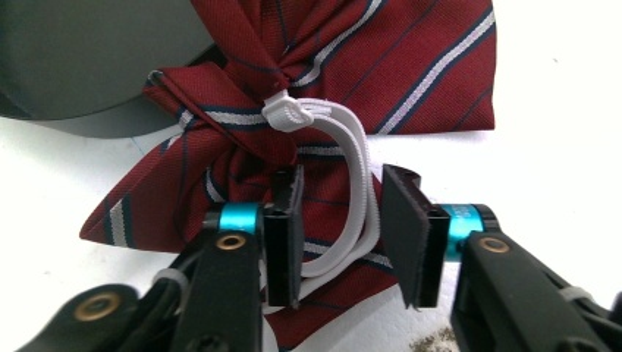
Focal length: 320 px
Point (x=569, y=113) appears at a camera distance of 11.8 centimeters.
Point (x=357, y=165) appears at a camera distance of 9.4 centimeters.
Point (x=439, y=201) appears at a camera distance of 11.9 centimeters.
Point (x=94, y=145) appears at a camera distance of 13.4 centimeters.
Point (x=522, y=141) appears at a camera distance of 11.8 centimeters.
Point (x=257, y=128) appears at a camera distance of 10.1 centimeters.
